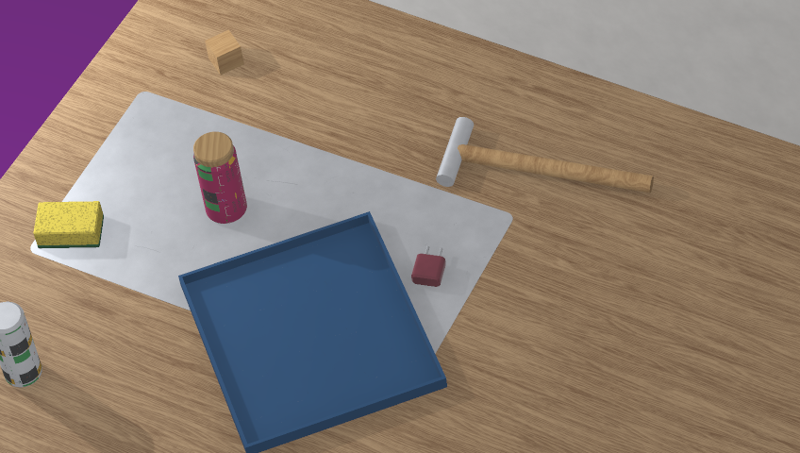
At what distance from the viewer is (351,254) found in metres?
3.68

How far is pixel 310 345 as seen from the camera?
3.59m

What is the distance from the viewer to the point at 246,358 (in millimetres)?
3585

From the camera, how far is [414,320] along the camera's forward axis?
3591 millimetres

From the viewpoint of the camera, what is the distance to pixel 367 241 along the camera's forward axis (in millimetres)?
3692

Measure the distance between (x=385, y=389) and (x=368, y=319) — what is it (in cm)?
12.0

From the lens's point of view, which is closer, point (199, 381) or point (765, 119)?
point (199, 381)

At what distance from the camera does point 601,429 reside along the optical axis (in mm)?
3469

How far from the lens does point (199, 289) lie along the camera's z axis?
3.67 meters

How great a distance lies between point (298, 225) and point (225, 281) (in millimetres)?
140

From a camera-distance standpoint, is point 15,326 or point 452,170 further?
point 452,170

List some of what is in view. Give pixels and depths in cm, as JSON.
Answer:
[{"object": "tray", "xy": [310, 333], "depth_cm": 360.1}, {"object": "jar", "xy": [219, 177], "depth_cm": 364.9}]

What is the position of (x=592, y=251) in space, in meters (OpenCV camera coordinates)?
(0.269, 0.035, 3.652)

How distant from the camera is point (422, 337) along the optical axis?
11.728ft

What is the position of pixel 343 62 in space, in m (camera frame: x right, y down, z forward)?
(-0.084, -0.244, 3.907)

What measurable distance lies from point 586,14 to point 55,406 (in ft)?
3.25

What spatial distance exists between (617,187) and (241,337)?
1.883 ft
